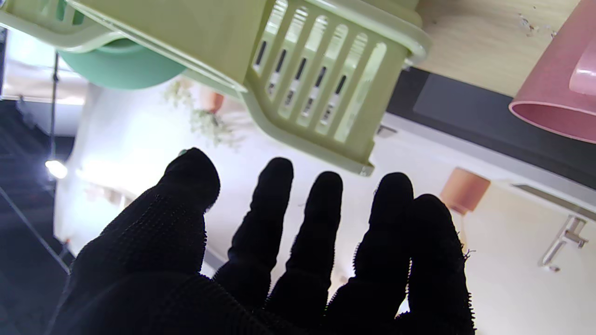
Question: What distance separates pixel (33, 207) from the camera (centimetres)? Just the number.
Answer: 271.4

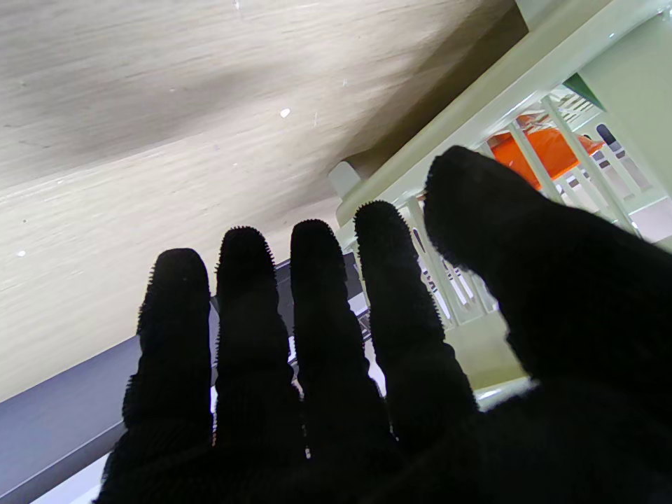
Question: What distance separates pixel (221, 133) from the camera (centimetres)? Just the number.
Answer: 19.2

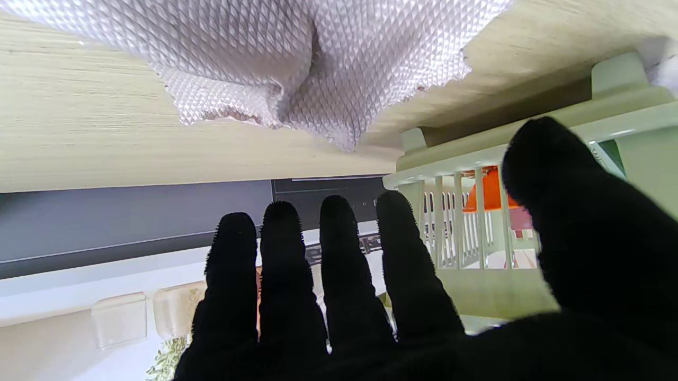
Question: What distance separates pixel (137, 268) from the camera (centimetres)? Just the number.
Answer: 46.3

